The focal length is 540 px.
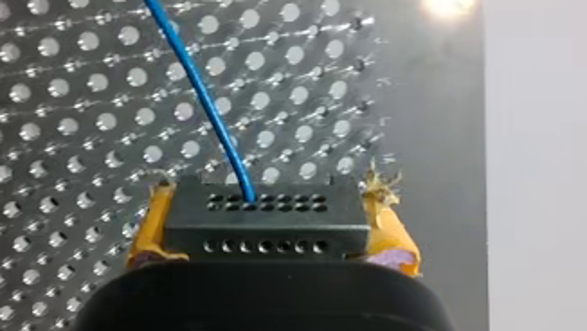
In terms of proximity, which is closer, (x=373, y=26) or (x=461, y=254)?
(x=373, y=26)

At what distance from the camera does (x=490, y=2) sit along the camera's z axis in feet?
0.914

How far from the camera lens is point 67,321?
30.3 centimetres

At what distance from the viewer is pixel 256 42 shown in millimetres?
268

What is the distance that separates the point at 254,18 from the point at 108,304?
0.682 feet

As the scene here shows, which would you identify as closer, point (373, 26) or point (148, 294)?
point (148, 294)

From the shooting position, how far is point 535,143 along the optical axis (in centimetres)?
30.0

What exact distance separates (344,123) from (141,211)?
0.119 metres

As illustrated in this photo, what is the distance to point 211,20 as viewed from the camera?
0.263 meters

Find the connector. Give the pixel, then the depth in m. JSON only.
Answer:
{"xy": [263, 216], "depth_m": 0.117}

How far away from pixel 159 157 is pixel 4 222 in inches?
3.67

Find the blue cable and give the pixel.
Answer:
(191,78)

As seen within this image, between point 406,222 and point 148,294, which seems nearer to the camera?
point 148,294

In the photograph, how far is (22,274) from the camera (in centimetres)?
29.4

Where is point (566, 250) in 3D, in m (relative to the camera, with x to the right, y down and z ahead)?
(0.156, 0.049, 0.319)

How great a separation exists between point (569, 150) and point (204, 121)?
0.198m

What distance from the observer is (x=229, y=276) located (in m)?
0.083

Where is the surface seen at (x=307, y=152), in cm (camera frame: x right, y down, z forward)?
(0.7, -0.7, 28.4)

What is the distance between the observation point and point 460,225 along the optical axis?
0.980 ft
